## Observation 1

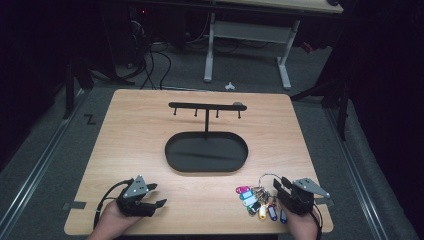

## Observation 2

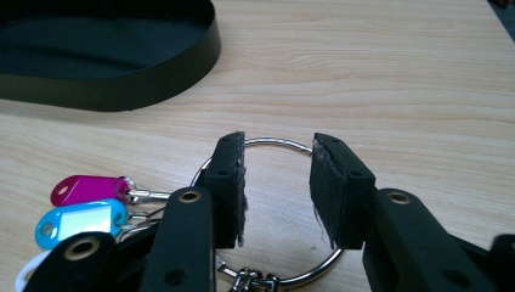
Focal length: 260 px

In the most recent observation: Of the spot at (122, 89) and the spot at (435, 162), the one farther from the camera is the spot at (122, 89).
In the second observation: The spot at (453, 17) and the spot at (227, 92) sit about 9 inches from each other.
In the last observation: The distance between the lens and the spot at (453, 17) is 10 inches.
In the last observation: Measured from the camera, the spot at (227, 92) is 8 inches away.
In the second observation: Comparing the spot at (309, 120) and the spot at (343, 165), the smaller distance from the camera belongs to the spot at (343, 165).
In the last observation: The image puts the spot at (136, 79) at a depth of 7 inches.
